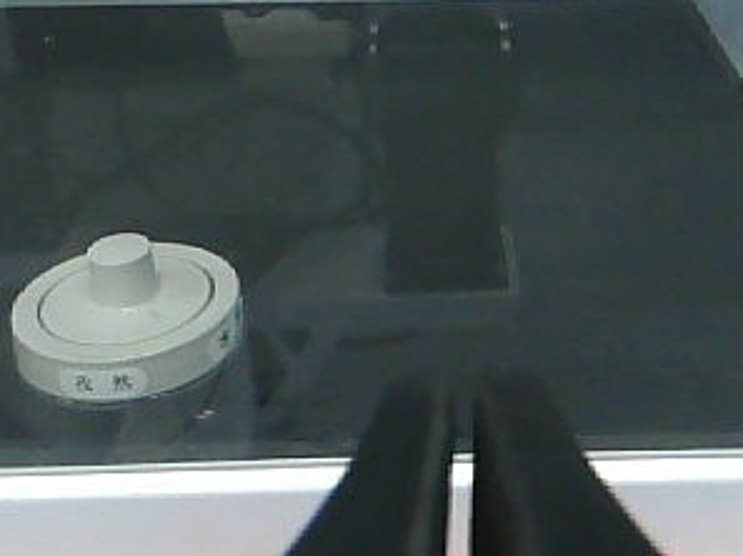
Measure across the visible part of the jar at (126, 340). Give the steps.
True size ≈ 6.3 cm
Endpoints: (126, 234), (126, 406)
Size in pixels = 406 - 234 = 172 px
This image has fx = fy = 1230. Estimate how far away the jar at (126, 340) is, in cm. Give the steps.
Distance = focal length * true size / size in pixels = 1230 * 6.3 / 172 = 45.1 cm
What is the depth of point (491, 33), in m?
0.864
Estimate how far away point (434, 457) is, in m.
0.099
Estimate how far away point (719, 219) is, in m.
0.550
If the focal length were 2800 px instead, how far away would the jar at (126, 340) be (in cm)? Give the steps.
Distance = focal length * true size / size in pixels = 2800 * 6.3 / 172 = 102.6 cm
